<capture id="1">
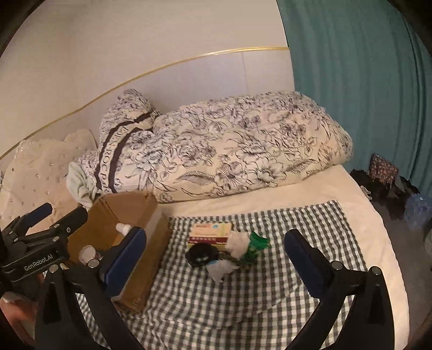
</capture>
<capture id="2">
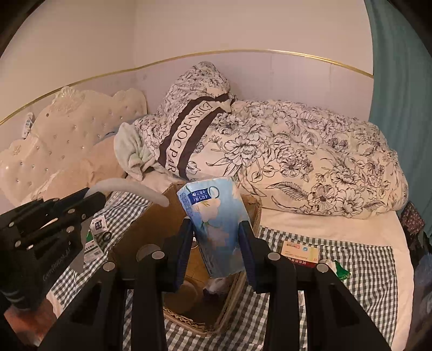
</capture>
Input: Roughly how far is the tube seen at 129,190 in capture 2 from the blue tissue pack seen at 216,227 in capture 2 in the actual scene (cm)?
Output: ~11.1 centimetres
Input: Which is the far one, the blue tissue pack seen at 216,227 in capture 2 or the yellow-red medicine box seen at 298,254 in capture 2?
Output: The yellow-red medicine box is the more distant one.
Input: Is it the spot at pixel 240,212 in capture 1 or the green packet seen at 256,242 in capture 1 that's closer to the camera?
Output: The green packet seen at 256,242 in capture 1 is the nearer one.
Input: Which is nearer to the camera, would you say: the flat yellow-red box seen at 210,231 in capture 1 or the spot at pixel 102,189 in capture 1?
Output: Should be the flat yellow-red box seen at 210,231 in capture 1.
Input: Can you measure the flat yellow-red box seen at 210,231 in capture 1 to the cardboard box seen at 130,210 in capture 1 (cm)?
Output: The distance is about 25.4 centimetres.
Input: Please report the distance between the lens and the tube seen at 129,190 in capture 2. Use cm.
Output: Close to 16.6 centimetres.
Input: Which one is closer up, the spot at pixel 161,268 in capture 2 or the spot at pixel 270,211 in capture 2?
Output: Looks like the spot at pixel 161,268 in capture 2.
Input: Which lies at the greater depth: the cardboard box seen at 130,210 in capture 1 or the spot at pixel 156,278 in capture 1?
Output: The cardboard box seen at 130,210 in capture 1.
